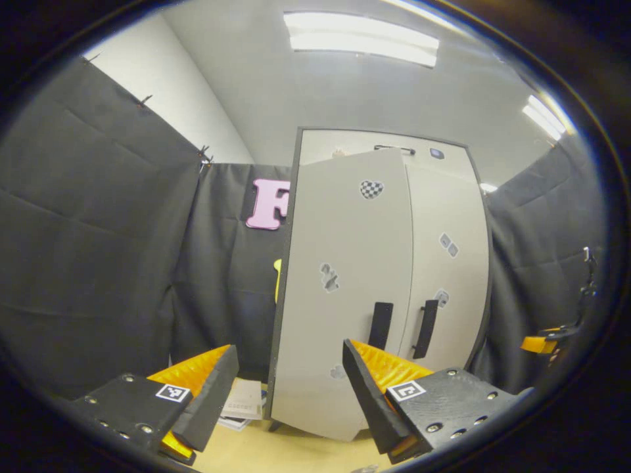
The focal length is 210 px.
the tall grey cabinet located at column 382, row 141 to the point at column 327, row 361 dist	64.5 centimetres
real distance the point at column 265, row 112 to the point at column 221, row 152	71.2 centimetres
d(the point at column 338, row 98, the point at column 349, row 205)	189.5 centimetres
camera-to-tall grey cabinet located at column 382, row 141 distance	52.1 centimetres
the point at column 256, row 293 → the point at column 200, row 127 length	165.9 centimetres
